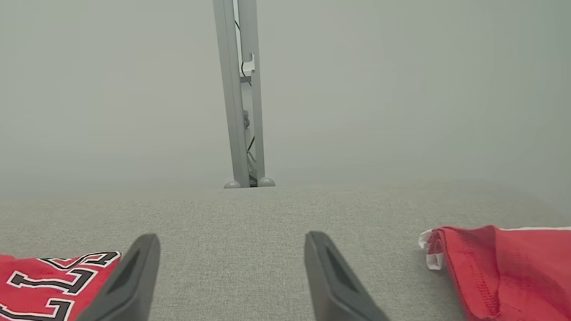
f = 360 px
Please report the distance between the lens and the spot at pixel (542,43).
A) 134.7 cm
B) 74.8 cm
B) 74.8 cm
Work out how far the spot at pixel (536,252) is from the camera's viewpoint.
A) 27.4 cm
B) 45.4 cm
A) 27.4 cm
Which of the spot at pixel (192,319) and the spot at pixel (307,153) is at the greater distance from the camera?
A) the spot at pixel (192,319)
B) the spot at pixel (307,153)
B) the spot at pixel (307,153)
